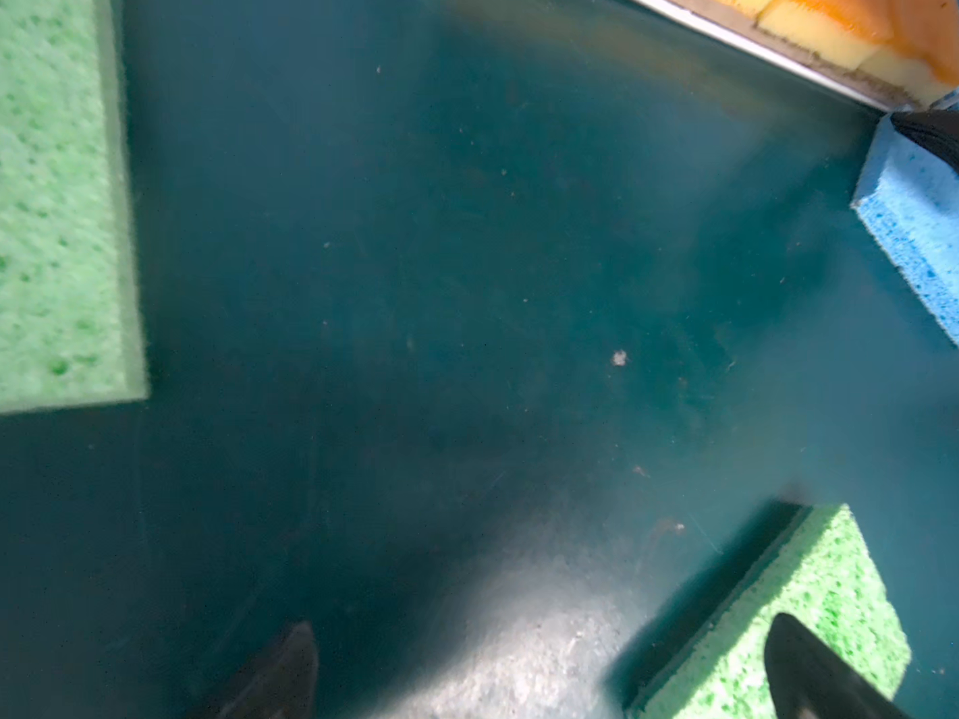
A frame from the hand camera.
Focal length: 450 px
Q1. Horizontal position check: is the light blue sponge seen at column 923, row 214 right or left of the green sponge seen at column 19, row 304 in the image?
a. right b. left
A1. a.

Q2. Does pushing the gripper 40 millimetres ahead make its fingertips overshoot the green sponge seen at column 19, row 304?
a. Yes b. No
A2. a.

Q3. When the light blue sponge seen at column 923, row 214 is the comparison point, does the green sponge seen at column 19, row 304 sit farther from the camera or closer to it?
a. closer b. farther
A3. a.

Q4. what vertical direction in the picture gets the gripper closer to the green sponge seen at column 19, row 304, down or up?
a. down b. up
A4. b.

